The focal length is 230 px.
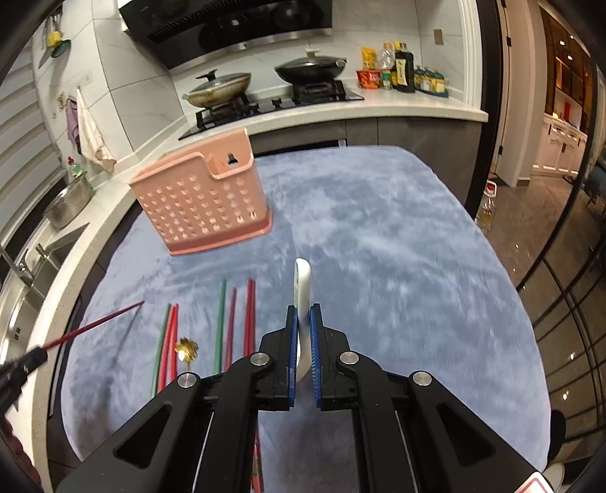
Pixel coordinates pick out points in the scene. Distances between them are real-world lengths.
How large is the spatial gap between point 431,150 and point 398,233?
2.477 ft

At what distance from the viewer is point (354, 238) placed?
0.30m

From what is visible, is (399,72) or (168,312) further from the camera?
(399,72)

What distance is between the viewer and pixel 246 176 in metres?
0.29

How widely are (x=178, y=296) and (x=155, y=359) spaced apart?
3.77 inches

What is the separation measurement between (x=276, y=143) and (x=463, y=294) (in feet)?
2.49

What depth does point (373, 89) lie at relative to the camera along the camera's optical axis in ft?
3.06

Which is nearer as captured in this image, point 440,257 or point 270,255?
point 440,257

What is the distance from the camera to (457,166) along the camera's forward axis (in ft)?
2.75

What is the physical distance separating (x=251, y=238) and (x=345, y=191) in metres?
0.17

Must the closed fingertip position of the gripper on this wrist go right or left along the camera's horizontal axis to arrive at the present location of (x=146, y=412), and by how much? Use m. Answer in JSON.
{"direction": "left", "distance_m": 0.043}

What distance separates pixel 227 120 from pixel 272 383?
0.99m

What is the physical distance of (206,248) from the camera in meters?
0.34

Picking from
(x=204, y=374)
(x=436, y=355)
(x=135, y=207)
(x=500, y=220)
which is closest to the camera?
(x=436, y=355)

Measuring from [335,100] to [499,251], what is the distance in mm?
1297

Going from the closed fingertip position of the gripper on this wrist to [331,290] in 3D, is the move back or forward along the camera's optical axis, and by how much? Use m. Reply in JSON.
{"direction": "forward", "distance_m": 0.125}

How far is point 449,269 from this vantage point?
238mm

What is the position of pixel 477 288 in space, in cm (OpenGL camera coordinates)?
(19.7, -3.8, -21.2)

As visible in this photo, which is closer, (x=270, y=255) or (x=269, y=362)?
(x=269, y=362)

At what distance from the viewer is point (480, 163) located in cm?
82.2

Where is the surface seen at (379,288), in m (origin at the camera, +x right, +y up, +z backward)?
(0.081, -0.036, -0.243)

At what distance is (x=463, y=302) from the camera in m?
0.21

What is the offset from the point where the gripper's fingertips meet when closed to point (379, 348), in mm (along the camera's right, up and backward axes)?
(69, -51, -70)

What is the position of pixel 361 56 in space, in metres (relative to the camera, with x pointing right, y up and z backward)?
(0.316, 1.095, -0.924)

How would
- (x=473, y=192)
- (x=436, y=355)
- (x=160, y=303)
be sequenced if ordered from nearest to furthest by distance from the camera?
(x=436, y=355)
(x=160, y=303)
(x=473, y=192)

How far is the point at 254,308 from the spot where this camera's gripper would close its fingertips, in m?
0.14

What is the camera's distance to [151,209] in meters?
0.29
